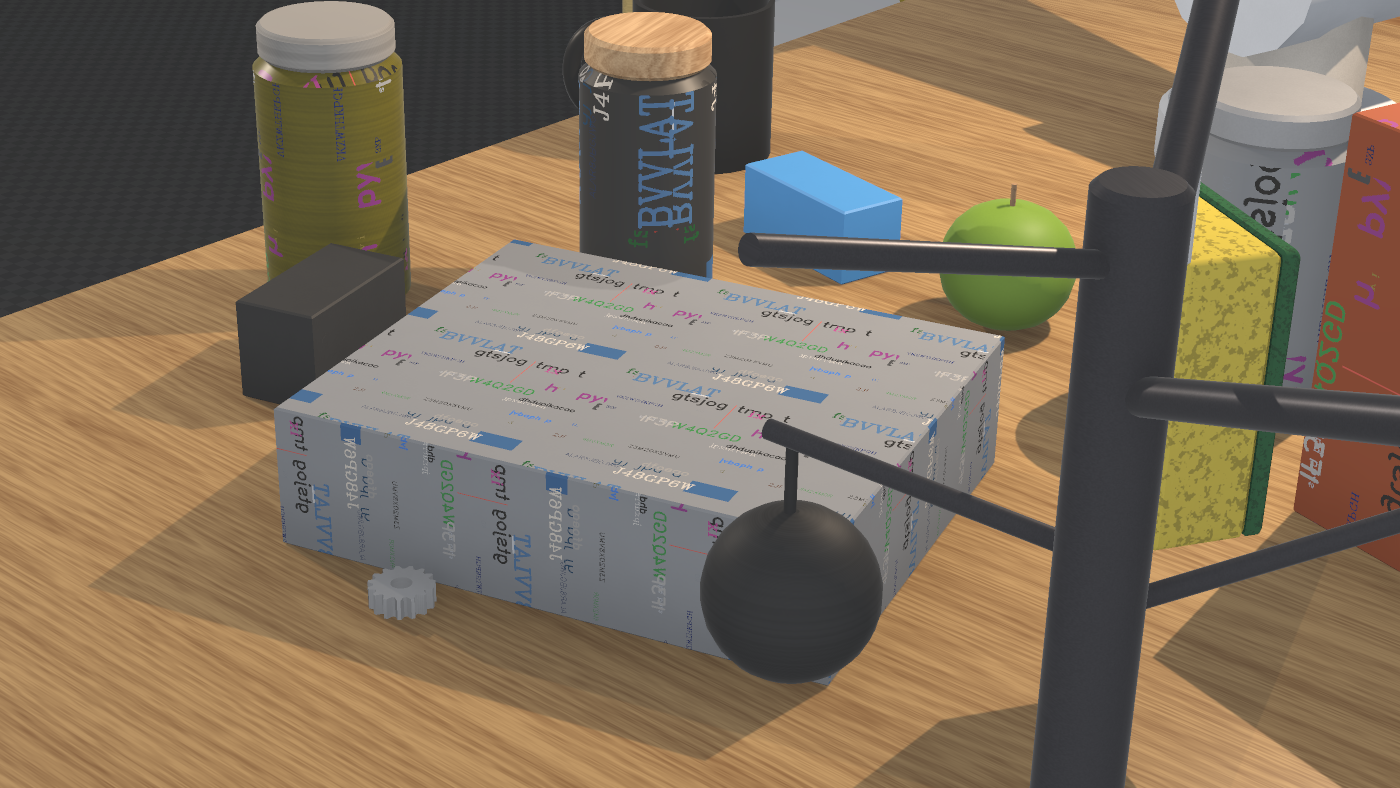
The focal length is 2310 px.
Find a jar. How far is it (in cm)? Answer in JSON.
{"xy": [648, 141], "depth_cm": 100.3}
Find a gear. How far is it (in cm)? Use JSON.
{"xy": [401, 592], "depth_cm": 81.3}
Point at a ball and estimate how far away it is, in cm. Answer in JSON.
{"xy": [791, 592], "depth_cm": 60.8}
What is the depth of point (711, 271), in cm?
105.7
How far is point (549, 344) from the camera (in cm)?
88.5
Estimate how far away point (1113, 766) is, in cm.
58.2
